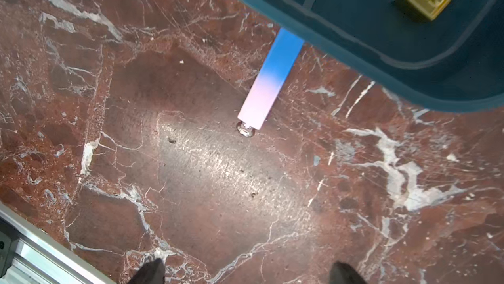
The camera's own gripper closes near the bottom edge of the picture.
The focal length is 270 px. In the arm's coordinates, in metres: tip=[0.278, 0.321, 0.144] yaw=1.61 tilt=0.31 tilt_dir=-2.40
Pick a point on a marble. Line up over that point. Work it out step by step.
Marble: at (66, 64)
Going straight down, the gripper lands at: (279, 148)
Error right in the image ≈ -0.195 m
Error up in the image ≈ 0.062 m
Image right, in the arm's axes = (cos(yaw), sin(yaw)) = (cos(1.61), sin(1.61)) = (-0.039, 0.999)
Image up, in the arm's axes = (-sin(yaw), cos(yaw)) = (-0.999, -0.039)
Move = error right × image right + error up × image up = -0.195 × (-0.039, 0.999) + 0.062 × (-0.999, -0.039) = (-0.054, -0.197) m
New position = tip + move = (0.278, 0.321) + (-0.054, -0.197) = (0.224, 0.124) m
Length of the move = √((-0.054)² + (-0.197)²) = 0.204 m
Lined up before moving (within 0.02 m)? 0.204 ≥ 0.02, so no
